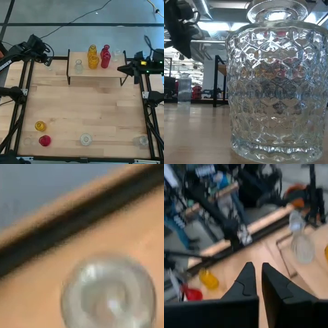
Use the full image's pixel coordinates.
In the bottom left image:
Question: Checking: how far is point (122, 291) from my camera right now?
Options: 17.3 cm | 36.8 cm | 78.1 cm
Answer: 17.3 cm

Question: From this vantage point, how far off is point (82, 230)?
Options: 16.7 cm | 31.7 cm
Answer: 31.7 cm

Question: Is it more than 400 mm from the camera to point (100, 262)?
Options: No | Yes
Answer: No

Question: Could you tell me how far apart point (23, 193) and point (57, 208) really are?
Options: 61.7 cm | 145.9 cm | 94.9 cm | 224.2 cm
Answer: 94.9 cm

